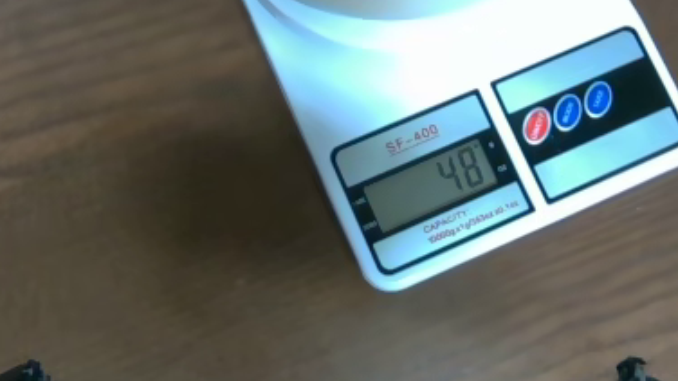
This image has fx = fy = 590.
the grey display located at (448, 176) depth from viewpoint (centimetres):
23.6
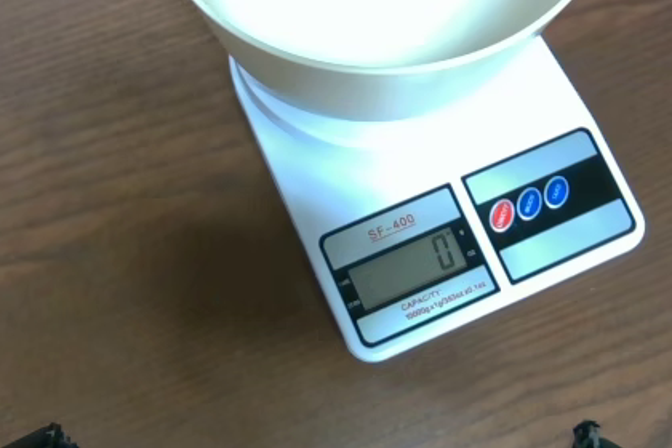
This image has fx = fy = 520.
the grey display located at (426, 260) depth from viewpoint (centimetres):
23.7
